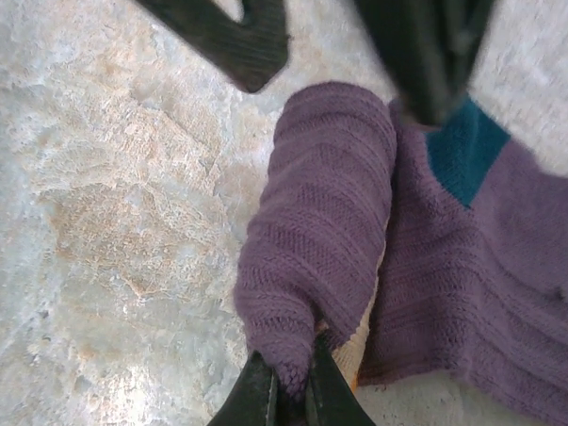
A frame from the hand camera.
- Distance from camera to point (x=186, y=334) minus distance to point (x=356, y=350): what is it? No need to be exact. Reply in plain English.
- The distance from the camera to point (x=186, y=334) minus the distance to point (x=356, y=350) comes out to 1 inch.
- Please estimate how far point (x=356, y=350) lies from point (x=153, y=206). No need to be exact. Reply in plain English.
- The vector from point (x=356, y=350) to point (x=153, y=206) has a length of 4 inches.
- What's the extra depth of point (x=492, y=29) beyond point (x=283, y=231)? No need to be exact. Reply in plain English.
- The offset in depth of point (x=492, y=29) relative to point (x=283, y=231) is 3 inches.
- What's the distance from my viewpoint to point (x=127, y=206)? No need to be exact. Reply in plain English.
- The estimated depth of point (x=127, y=206) from the camera is 5 inches.
- How much distance lies between point (x=127, y=206) and point (x=186, y=334), point to point? No need to be exact. Reply in plain English.
- As the crow flies, point (x=127, y=206) to point (x=186, y=334) is 2 inches.
- How far from the camera would you say point (x=160, y=226) is? No need to be exact. Reply in plain English.
- The distance between the lens and point (x=160, y=226) is 5 inches.
- what is distance of point (x=153, y=206) to the camera
No need to be exact. Reply in plain English.
- From the viewpoint of this photo, point (x=153, y=206) is 5 inches away.
- Measure how far point (x=492, y=29) and point (x=283, y=231) are from each other. No need to be exact. Reply in plain English.
- Point (x=492, y=29) and point (x=283, y=231) sit about 6 inches from each other.
